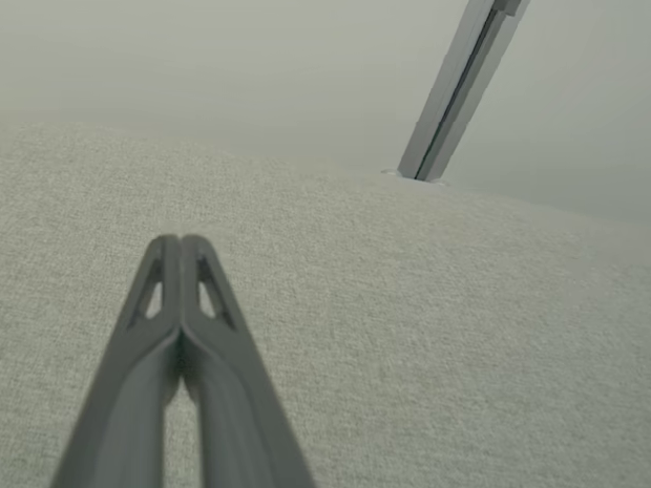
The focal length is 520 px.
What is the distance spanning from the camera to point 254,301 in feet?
0.851

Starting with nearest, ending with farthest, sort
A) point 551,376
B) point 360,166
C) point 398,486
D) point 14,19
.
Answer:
point 398,486
point 551,376
point 14,19
point 360,166

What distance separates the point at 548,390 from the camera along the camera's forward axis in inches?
10.74

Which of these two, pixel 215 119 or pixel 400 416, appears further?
pixel 215 119

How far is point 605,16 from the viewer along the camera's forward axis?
68.9 centimetres

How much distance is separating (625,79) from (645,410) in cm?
58.5

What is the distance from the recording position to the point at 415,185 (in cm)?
45.5

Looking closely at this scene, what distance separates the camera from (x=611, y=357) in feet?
1.015

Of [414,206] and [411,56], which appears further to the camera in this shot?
[411,56]

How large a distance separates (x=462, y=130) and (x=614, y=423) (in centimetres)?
54.9

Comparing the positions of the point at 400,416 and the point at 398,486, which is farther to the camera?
the point at 400,416

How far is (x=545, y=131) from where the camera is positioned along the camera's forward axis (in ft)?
2.536

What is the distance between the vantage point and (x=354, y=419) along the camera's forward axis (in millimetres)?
224

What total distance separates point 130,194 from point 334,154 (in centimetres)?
47.3

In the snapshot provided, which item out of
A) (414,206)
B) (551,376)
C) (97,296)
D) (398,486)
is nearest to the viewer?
(398,486)

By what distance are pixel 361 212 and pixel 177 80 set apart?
0.418m

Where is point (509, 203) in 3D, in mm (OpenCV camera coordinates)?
(146, -35, 468)

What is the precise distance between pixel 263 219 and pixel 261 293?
7.3 centimetres

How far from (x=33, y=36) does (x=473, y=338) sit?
644 mm

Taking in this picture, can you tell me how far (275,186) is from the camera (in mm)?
379

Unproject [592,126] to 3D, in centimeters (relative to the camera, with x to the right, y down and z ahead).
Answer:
(34.6, -15.9, 77.6)

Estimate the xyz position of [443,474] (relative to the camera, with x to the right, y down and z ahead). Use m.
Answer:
(0.043, 0.088, 0.218)

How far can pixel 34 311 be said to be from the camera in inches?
8.37
